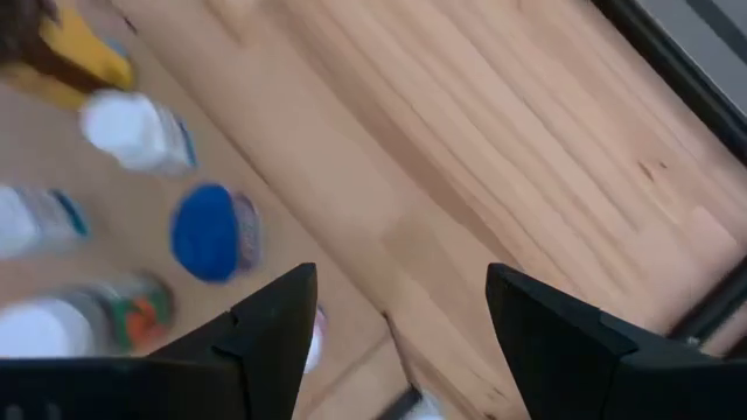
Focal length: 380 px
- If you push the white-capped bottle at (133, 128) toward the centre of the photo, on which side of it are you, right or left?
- left
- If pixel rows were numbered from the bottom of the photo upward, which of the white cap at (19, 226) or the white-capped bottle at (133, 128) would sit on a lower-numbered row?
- the white cap
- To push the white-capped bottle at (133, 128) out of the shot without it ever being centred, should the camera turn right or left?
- right
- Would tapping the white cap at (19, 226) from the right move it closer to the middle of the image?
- no
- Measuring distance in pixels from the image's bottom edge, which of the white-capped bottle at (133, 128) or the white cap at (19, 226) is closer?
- the white cap
